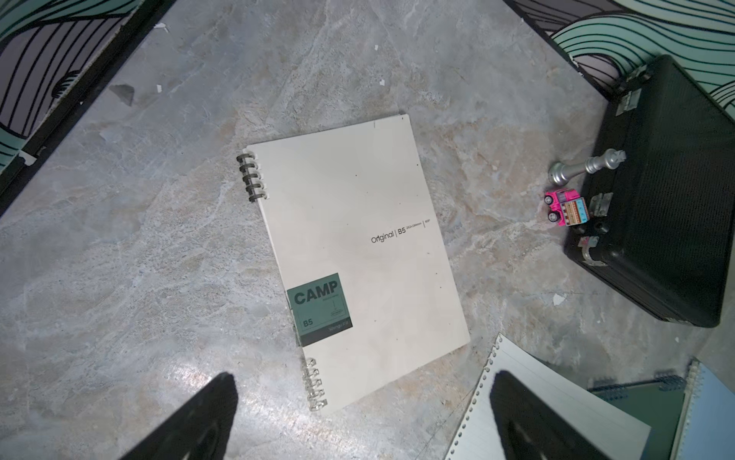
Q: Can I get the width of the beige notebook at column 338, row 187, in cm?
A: 18.8 cm
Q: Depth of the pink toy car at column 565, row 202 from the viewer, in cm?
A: 33.4 cm
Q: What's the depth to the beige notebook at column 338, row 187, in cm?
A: 28.7 cm
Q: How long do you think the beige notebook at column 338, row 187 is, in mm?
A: 270 mm
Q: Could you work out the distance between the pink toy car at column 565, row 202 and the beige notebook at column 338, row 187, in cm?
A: 29.4 cm
